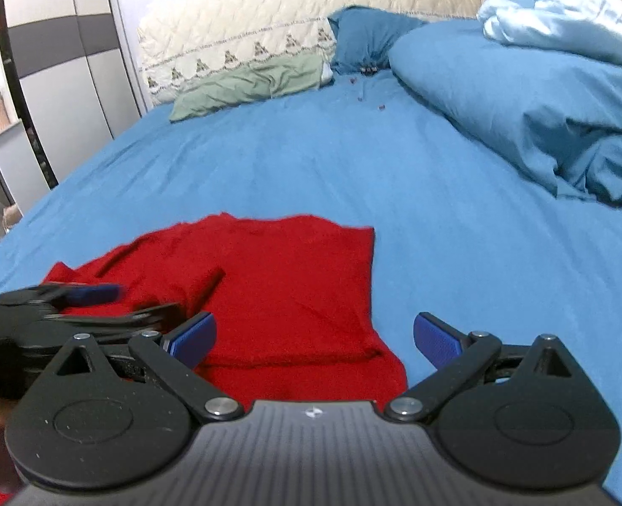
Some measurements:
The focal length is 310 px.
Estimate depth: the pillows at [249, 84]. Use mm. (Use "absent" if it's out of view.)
945
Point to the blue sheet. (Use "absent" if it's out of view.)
[393, 171]
